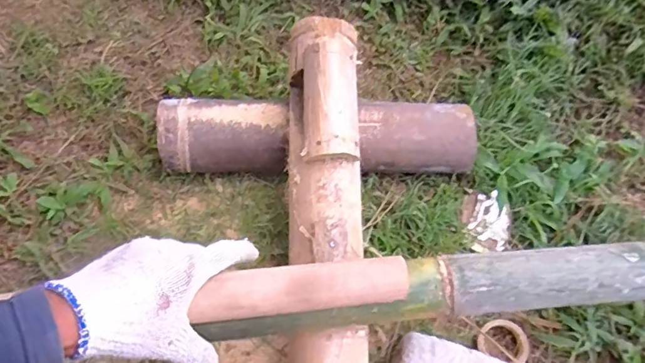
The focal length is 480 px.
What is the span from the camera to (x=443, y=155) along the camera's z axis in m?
0.667

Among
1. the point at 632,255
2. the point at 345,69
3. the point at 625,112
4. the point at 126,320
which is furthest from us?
the point at 625,112

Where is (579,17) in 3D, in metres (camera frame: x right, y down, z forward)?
(0.430, -0.274, 0.801)

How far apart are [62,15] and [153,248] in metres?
0.592

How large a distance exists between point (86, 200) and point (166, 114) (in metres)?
0.175

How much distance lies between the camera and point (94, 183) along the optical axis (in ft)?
2.263

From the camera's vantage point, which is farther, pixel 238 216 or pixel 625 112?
pixel 625 112

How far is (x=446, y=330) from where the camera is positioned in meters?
0.643

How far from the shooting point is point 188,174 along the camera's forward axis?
69.6 centimetres

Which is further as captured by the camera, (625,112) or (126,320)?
(625,112)

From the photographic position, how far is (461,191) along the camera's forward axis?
28.23 inches

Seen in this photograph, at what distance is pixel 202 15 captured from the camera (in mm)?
821

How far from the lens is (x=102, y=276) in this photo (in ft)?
1.195

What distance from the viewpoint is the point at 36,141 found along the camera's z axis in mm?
709

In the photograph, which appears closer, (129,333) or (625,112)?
(129,333)

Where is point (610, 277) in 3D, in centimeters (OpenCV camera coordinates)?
(28.7, 9.6, 47.6)

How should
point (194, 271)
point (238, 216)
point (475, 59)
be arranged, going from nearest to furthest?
point (194, 271)
point (238, 216)
point (475, 59)

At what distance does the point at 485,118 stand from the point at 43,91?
2.233 ft

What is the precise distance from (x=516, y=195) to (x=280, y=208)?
34.4 centimetres

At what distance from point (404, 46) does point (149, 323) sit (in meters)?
0.645

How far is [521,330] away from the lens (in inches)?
24.79

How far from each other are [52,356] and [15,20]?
68.2 centimetres

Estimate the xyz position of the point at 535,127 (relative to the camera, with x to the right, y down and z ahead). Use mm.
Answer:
(331, -84, 744)
